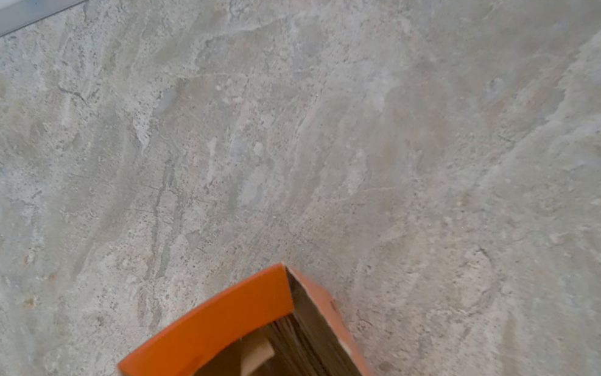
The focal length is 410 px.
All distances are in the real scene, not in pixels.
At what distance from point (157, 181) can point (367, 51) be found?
0.139m

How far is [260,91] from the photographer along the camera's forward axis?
9.51 inches

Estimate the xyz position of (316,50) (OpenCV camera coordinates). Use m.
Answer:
(0.007, -0.069, 0.238)

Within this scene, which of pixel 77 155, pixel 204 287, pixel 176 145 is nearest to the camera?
pixel 204 287

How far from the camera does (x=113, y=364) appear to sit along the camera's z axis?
230 mm

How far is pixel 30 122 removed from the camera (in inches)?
11.37

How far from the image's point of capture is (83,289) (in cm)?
24.7

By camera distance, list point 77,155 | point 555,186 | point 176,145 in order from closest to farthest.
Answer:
point 555,186
point 176,145
point 77,155

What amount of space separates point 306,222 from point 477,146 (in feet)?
0.282

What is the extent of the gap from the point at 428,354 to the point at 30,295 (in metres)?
0.256

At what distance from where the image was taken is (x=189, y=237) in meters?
0.234

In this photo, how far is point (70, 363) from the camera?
0.238 m

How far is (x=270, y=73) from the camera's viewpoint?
24.2 cm

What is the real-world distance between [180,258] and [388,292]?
0.118 meters

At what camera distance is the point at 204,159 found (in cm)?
24.2

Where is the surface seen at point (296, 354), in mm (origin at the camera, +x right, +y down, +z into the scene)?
(-2, 42, 107)

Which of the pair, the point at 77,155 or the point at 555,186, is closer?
the point at 555,186

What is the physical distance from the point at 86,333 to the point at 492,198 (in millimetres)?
241

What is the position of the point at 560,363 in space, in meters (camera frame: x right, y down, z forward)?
(0.106, 0.069, 0.179)

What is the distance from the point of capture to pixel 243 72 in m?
0.247

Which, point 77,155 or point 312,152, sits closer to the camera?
point 312,152

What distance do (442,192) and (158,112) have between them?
6.81 inches
